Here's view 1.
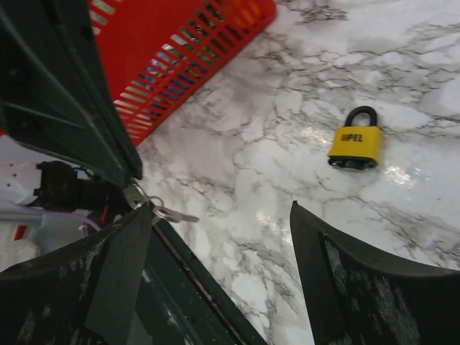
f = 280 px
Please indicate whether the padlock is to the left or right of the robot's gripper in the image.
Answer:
right
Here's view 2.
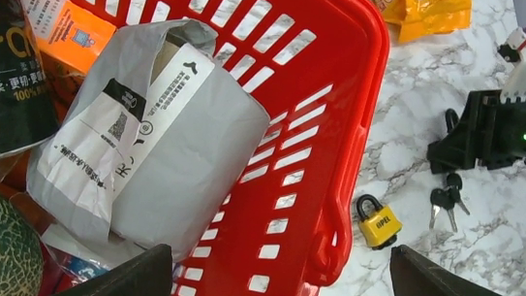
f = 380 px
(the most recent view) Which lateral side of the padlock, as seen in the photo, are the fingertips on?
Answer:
left
